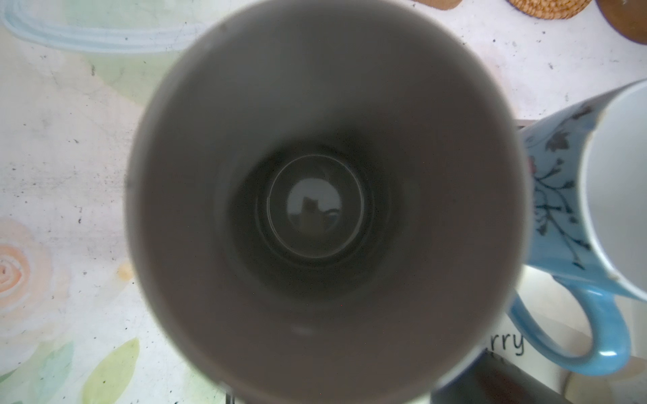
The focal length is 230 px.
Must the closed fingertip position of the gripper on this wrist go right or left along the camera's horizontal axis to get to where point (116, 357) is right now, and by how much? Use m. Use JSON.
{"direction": "left", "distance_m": 0.140}

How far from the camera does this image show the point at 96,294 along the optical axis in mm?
163

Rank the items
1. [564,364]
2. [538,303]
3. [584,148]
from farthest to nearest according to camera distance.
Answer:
[538,303] → [564,364] → [584,148]

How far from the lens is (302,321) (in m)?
0.079

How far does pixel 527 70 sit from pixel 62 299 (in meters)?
0.414

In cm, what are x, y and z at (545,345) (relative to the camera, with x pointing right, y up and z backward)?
(11.9, -7.3, -11.7)

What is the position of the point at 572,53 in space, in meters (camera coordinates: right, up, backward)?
(0.240, 0.123, -0.211)

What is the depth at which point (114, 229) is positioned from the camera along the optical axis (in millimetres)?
167

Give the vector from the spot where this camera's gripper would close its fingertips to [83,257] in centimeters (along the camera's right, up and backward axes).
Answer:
(-16.7, 0.8, -7.0)

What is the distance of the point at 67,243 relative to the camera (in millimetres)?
164

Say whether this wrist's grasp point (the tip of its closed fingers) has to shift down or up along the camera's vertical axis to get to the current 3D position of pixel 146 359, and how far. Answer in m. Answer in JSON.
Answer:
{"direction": "down", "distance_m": 0.060}

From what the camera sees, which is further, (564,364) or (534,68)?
(534,68)

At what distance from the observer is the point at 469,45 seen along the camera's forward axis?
0.202 metres

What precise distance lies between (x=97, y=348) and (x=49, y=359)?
0.103 feet

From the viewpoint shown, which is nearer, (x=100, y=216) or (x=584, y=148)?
(x=584, y=148)

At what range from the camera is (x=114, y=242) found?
16.7 centimetres

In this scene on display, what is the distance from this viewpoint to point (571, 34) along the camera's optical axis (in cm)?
21.3

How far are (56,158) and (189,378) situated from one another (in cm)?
18.0

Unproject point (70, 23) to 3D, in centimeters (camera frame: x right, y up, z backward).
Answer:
(-18.9, 12.4, -17.5)

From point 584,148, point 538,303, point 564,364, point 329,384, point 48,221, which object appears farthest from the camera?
point 538,303

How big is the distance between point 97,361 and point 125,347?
2.0 centimetres

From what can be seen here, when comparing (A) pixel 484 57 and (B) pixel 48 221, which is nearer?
(B) pixel 48 221

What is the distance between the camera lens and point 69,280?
16.2 centimetres

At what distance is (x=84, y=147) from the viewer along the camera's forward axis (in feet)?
0.556

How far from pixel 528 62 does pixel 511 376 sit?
241mm

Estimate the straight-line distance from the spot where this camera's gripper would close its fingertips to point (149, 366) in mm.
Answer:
150

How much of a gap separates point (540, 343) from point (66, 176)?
317mm
